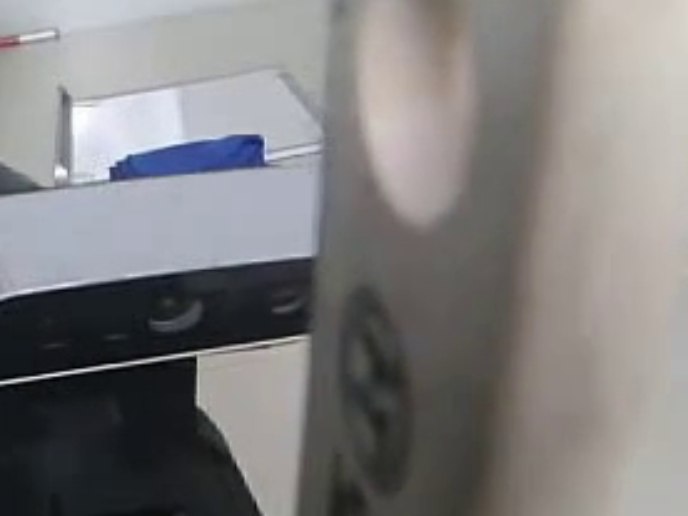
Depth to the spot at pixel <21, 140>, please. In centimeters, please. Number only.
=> 135
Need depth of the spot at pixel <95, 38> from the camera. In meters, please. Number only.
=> 1.71
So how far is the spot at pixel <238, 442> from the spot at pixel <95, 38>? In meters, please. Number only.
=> 1.10
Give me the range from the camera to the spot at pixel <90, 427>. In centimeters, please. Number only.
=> 23
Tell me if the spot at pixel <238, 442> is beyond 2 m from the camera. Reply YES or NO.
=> NO.
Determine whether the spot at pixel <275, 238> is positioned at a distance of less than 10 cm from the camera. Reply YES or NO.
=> NO.
